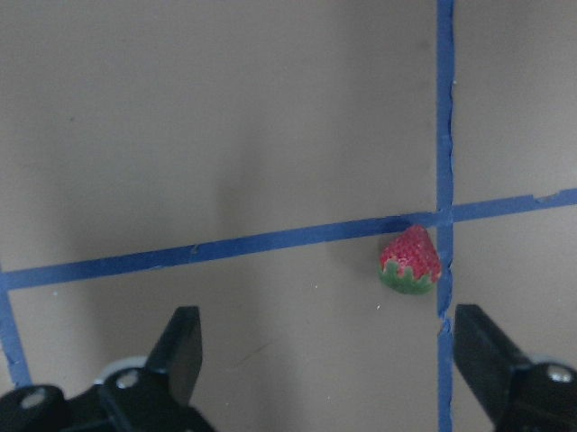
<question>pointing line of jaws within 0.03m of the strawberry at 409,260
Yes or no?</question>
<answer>no</answer>
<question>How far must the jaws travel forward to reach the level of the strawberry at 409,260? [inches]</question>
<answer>2.1in</answer>
